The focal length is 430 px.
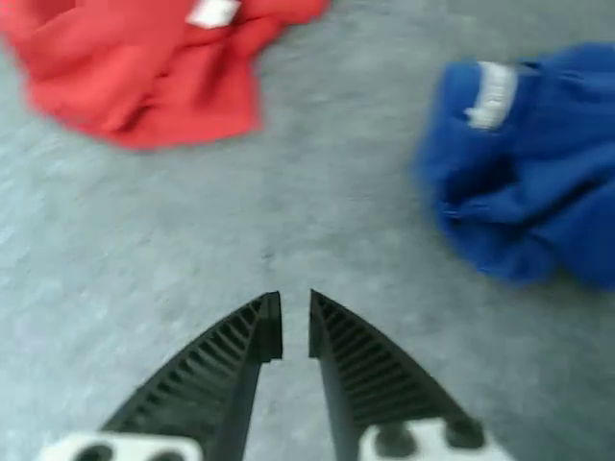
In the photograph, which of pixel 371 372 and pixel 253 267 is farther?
pixel 253 267

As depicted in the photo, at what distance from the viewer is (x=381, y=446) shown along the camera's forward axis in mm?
74

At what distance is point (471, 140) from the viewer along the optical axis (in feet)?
0.635

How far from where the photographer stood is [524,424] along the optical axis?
0.210 m

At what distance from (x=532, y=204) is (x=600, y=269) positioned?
0.042 m

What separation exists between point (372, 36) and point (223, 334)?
0.198 metres

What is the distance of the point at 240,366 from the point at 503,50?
0.701 feet

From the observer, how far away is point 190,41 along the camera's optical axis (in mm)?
226

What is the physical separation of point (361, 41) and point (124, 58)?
12.8 cm

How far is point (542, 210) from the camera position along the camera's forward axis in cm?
19.5

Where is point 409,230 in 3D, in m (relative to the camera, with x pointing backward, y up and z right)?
(-0.229, 0.001, 0.055)

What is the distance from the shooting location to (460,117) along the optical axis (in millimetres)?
196

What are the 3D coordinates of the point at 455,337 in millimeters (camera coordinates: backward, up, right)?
(-220, -54, 76)

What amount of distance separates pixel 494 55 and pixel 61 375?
12.20 inches

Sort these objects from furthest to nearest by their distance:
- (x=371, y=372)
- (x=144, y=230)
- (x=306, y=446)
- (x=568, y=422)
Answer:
(x=144, y=230) → (x=306, y=446) → (x=568, y=422) → (x=371, y=372)

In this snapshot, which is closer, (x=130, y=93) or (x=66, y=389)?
(x=130, y=93)

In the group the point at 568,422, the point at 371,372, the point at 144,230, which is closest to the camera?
the point at 371,372

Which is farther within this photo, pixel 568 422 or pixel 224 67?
pixel 224 67

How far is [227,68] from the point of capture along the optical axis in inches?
9.66

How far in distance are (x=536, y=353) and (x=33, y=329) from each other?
11.45 inches

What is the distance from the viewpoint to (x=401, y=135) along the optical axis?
23.4 cm

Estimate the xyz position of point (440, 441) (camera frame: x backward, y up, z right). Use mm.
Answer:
(-74, -36, 23)

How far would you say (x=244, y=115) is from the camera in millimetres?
248
